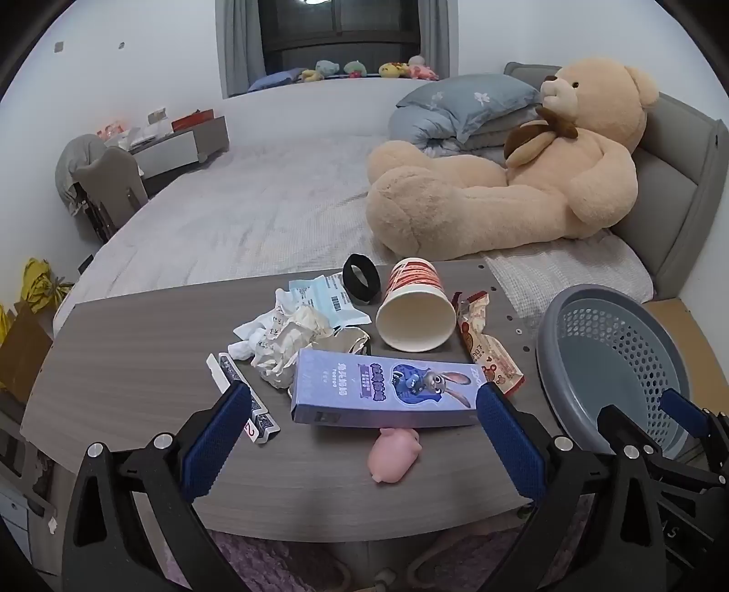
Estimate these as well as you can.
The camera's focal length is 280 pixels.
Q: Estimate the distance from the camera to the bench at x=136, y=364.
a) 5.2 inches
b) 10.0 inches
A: b
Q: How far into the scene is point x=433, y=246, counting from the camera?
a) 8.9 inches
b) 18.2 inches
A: b
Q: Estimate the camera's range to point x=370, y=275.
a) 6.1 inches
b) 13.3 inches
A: b
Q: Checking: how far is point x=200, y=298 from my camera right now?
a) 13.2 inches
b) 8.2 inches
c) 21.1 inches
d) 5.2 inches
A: a
